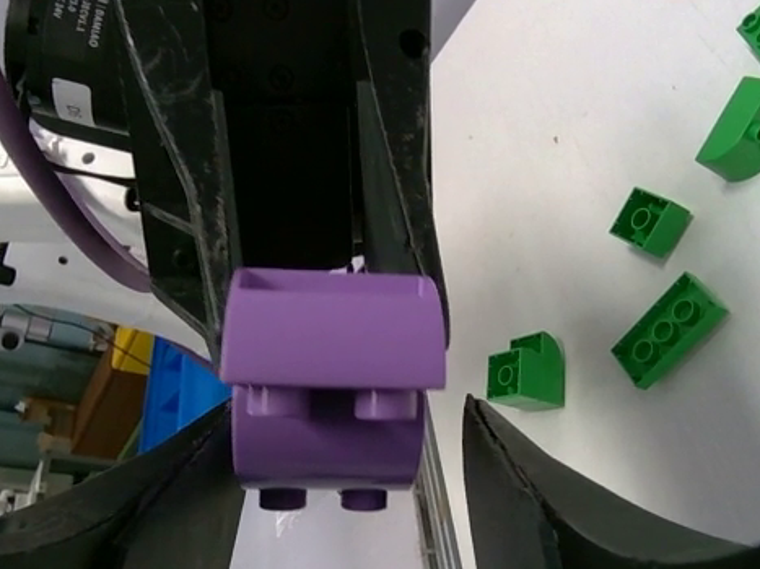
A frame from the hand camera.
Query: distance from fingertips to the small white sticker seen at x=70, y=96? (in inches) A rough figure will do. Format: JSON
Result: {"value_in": 7}
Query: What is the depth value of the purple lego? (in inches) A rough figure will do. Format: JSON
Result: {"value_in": 4}
